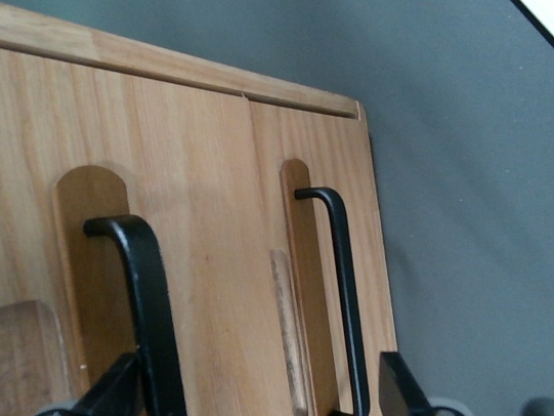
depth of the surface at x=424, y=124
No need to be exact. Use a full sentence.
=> The distance from the camera to the surface at x=424, y=124 comes out to 34 centimetres.
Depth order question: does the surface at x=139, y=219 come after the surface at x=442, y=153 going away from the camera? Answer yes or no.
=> No
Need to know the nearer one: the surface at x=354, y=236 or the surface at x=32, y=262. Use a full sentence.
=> Of the surface at x=354, y=236 and the surface at x=32, y=262, the camera is closer to the surface at x=32, y=262.
